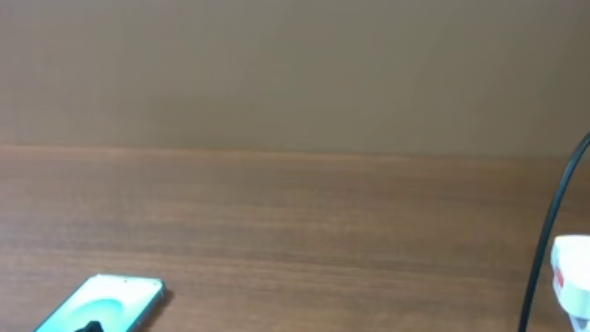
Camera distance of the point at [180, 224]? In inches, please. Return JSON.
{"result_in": 20.2}
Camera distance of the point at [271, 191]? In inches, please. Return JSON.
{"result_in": 22.1}
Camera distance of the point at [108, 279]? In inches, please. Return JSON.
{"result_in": 16.7}
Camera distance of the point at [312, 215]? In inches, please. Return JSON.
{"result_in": 20.0}
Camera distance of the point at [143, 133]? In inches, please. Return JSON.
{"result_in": 27.5}
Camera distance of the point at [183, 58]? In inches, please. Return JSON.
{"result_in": 25.1}
